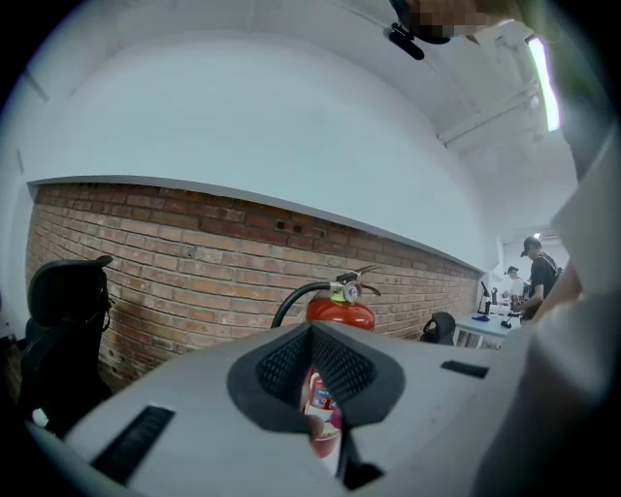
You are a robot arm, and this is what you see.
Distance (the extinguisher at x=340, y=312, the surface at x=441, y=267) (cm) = 143
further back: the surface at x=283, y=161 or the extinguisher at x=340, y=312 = surface at x=283, y=161
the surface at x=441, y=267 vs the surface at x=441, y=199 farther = surface at x=441, y=267
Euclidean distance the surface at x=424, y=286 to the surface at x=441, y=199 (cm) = 69
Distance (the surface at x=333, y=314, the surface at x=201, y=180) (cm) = 54
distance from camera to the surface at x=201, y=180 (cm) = 39
